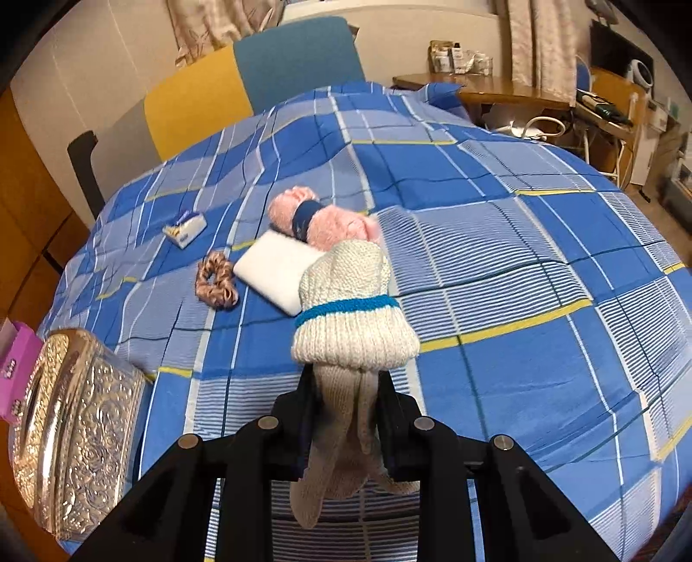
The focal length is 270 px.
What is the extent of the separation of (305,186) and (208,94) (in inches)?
26.74

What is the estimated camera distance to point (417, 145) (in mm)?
327

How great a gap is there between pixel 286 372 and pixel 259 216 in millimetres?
219

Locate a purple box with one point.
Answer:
[17,371]

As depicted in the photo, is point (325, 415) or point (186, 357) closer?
point (325, 415)

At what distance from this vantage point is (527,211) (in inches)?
8.79

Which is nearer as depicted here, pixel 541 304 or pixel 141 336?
pixel 541 304

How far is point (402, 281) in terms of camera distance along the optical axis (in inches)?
8.22

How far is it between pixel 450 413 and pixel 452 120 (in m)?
0.576

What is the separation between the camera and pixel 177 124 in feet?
2.007

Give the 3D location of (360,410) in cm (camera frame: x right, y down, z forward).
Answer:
(0.6, 3.9, 9.1)

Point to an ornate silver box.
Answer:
[74, 437]

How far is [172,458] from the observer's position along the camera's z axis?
55mm

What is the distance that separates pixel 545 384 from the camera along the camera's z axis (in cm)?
13.0

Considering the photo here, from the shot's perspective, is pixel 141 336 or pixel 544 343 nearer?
pixel 544 343

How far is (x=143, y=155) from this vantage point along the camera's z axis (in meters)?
0.648

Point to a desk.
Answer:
(498,90)

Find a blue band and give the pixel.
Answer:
(350,307)

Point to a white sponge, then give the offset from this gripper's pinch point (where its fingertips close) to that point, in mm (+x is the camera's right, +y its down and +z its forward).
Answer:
(276, 267), offset (-59, -66, 92)

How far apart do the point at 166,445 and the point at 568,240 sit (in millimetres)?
406

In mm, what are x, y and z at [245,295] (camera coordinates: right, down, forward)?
(-92, -7, 239)

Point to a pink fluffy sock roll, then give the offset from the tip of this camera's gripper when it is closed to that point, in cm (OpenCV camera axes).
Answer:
[324,221], offset (-1.7, -10.3, 8.3)

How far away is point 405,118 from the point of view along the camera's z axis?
15.36 inches
